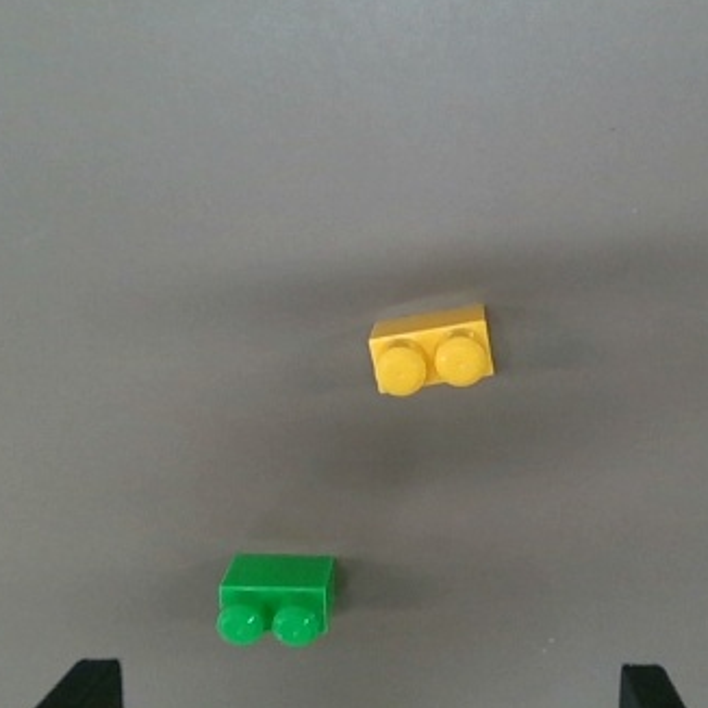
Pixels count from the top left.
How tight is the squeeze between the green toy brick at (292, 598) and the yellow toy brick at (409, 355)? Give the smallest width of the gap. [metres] 0.131m
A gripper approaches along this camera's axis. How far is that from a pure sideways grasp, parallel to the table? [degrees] 72°
